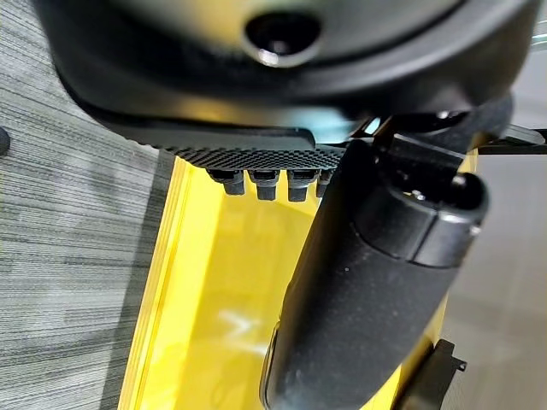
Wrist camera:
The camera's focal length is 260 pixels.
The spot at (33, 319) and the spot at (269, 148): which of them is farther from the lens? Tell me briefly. That's the spot at (33, 319).
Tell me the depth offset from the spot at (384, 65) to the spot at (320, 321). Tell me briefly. It's 0.021 m farther away.
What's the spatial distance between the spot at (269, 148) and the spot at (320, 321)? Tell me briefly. Close to 0.043 m.
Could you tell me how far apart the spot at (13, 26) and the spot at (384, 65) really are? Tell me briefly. approx 0.665 m
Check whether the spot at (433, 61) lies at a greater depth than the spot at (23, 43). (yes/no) no
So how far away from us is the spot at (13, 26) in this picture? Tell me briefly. Around 0.410 m.
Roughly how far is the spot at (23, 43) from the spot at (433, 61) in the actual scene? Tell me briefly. Somewhere around 0.662 m.
